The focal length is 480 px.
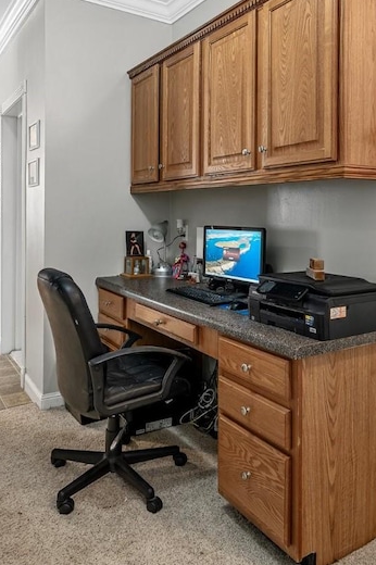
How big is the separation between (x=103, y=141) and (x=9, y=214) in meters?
1.38

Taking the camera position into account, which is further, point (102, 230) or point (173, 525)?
point (102, 230)

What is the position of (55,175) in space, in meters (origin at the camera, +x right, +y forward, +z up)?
(-0.86, 3.06, 0.71)

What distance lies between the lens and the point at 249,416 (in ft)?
6.11

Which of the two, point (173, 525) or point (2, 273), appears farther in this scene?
point (2, 273)

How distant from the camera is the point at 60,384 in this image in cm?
225

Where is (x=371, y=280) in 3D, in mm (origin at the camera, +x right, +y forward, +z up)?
(756, 1951, 15)

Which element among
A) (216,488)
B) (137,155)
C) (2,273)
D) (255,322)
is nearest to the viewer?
(255,322)

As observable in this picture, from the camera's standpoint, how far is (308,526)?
1733 millimetres

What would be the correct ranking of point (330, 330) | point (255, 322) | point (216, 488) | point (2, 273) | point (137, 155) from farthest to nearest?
point (2, 273)
point (137, 155)
point (216, 488)
point (255, 322)
point (330, 330)

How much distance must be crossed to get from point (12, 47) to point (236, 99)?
99.2 inches

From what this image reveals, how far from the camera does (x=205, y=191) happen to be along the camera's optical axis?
3131 mm

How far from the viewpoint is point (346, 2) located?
1613 mm

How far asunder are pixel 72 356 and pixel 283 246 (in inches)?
45.6

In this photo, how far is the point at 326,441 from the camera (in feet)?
5.69

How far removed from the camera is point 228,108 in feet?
7.58

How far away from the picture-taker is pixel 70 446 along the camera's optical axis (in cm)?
278

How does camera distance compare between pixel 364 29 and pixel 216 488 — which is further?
pixel 216 488

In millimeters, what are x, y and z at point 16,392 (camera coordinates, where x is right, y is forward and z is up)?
(-1226, 3580, -769)

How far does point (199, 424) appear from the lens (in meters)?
2.98

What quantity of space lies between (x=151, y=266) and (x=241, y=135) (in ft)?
4.86

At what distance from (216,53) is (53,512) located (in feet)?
7.51

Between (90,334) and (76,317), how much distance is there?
92mm
